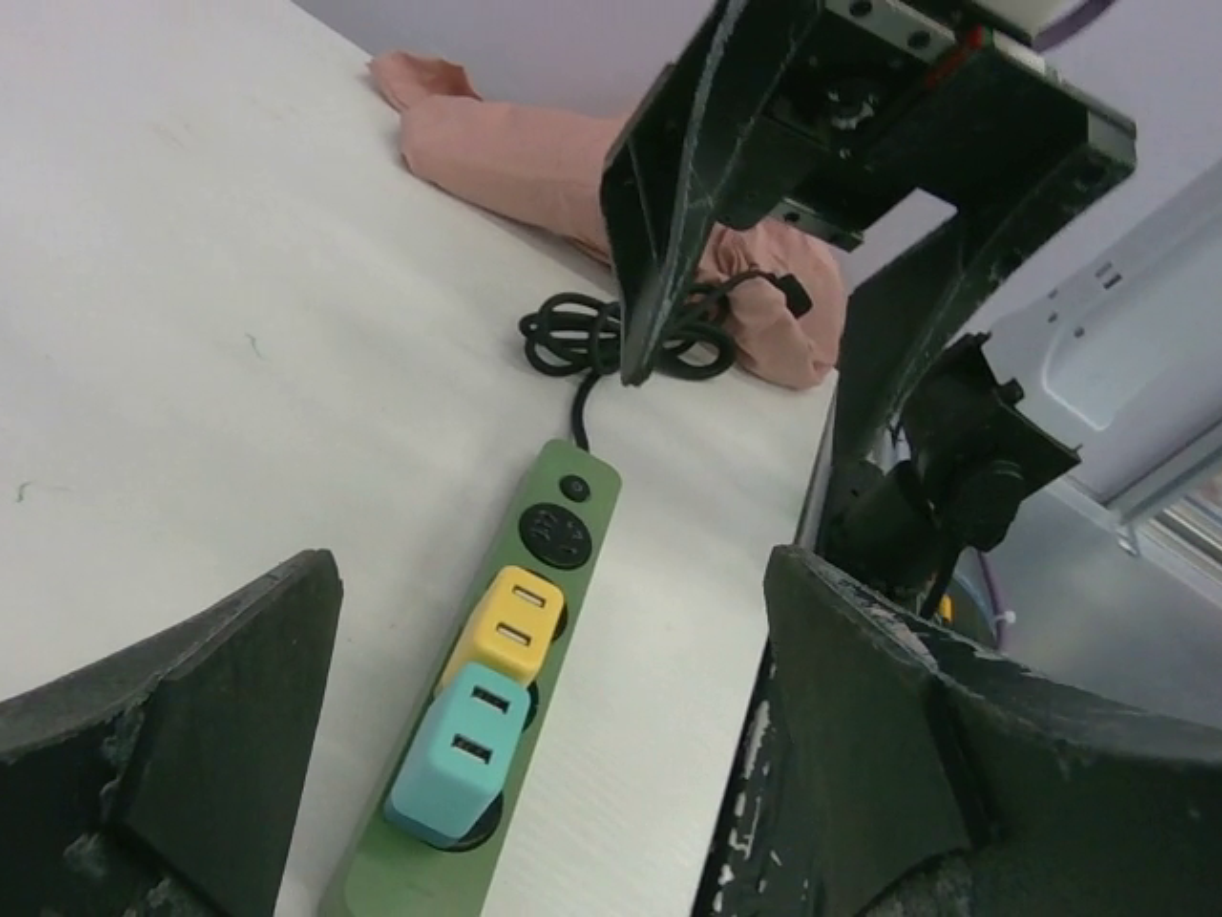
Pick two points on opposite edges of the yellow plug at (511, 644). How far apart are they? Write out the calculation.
Actual size: about 2.8 cm
Edge pixels: (468, 623), (544, 661)
Size in the image = sqrt((544 - 468)^2 + (661 - 623)^2) = 85 px
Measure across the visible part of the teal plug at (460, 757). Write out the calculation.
Actual size: about 5.7 cm
Edge pixels: (420, 839), (502, 675)
Size in the image = sqrt((502 - 420)^2 + (839 - 675)^2) = 183 px
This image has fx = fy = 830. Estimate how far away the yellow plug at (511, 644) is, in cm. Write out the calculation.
Depth = focal length * actual size / size in the image = 830 * 2.8 / 85 = 27.3 cm
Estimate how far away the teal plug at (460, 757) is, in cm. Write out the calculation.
Depth = focal length * actual size / size in the image = 830 * 5.7 / 183 = 25.9 cm
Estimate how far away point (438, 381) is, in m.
0.463
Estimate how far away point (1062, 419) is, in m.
0.409
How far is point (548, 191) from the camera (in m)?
0.575
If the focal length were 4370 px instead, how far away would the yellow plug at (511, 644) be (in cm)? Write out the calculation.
Depth = focal length * actual size / size in the image = 4370 * 2.8 / 85 = 144.0 cm
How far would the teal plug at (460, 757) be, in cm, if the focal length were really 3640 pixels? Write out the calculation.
Depth = focal length * actual size / size in the image = 3640 * 5.7 / 183 = 113.4 cm
